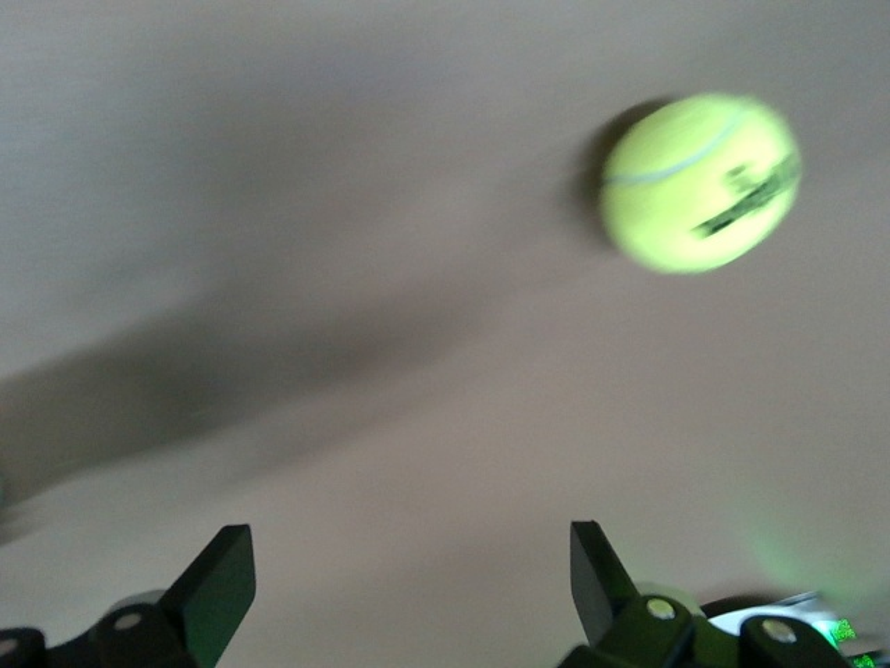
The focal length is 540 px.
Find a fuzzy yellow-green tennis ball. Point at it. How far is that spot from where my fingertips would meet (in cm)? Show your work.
Where the fingertips would meet: pixel (412, 532), depth ≈ 16.4 cm
Fuzzy yellow-green tennis ball: pixel (700, 177), depth ≈ 19.2 cm
Ahead = object depth − fingertip depth = 19.2 − 16.4 = 2.8 cm
Right of the fingertips ≈ 10.1 cm
Down from the fingertips ≈ -11.7 cm
Distance = √(ahead² + right² + down²) = √(2.8² + 10.1² + (-11.7)²) = 15.7 cm
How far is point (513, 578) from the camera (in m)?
0.44
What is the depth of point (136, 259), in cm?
24.8
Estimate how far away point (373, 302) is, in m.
0.27
